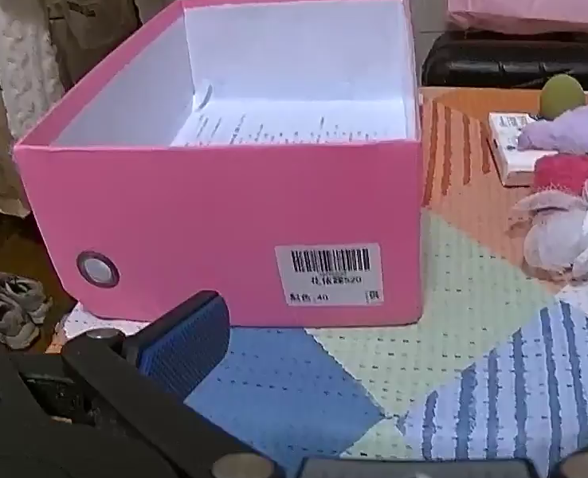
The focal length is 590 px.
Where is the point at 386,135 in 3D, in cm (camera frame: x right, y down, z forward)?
(7.5, -8.4, 47.3)

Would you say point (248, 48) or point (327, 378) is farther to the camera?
point (248, 48)

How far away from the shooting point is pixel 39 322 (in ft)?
4.345

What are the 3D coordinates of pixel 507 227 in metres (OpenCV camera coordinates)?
(0.136, -0.006, 0.363)

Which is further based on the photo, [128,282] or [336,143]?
[128,282]

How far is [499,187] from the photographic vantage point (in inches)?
15.78

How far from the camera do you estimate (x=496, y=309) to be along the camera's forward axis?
1.005 ft

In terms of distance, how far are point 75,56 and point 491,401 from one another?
1489 mm

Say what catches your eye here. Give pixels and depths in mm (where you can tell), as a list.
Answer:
- green sponge [560, 95]
- pink cloth [578, 169]: 328 mm
- open pink box [248, 217]: 274 mm

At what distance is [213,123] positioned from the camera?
0.524m

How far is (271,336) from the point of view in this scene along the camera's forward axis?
1.025 ft

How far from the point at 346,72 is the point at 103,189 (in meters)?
0.300

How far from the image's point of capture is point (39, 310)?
1.336 metres

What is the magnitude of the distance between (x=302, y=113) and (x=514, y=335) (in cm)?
30.0

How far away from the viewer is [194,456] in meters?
0.070

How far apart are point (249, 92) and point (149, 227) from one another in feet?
0.939

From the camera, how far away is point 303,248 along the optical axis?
0.919 feet

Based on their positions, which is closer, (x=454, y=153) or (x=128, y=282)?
(x=128, y=282)
